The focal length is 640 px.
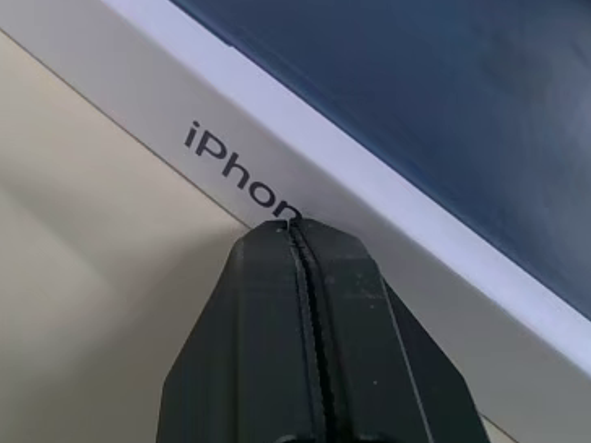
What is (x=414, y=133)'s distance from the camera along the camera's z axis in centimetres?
9.4

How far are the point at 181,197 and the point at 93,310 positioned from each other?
0.02 m

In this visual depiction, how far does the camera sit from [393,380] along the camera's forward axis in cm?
6.4

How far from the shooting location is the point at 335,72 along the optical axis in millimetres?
94

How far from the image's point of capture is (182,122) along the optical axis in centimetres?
9.6

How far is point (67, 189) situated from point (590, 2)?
106 mm

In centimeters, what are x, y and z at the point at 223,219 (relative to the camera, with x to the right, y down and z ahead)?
(-1.2, 0.0, 10.8)

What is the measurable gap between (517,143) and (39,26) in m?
0.08

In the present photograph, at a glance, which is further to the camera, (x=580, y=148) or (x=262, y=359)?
(x=580, y=148)

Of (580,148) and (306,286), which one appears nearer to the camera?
(306,286)

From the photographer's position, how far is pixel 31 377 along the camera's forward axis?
85mm

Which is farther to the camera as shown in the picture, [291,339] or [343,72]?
[343,72]

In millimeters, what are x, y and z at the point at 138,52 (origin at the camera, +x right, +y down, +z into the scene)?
(-23, -25, 93)

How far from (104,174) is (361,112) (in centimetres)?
4.4

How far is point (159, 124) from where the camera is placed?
9.8cm

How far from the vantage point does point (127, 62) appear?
0.313ft

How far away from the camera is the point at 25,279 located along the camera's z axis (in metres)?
0.09

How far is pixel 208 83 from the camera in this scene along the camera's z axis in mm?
87

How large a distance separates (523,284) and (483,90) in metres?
0.03

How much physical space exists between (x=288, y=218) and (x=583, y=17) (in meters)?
0.07

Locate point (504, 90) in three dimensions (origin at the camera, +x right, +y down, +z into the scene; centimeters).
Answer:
(3.4, -2.1, 10.6)
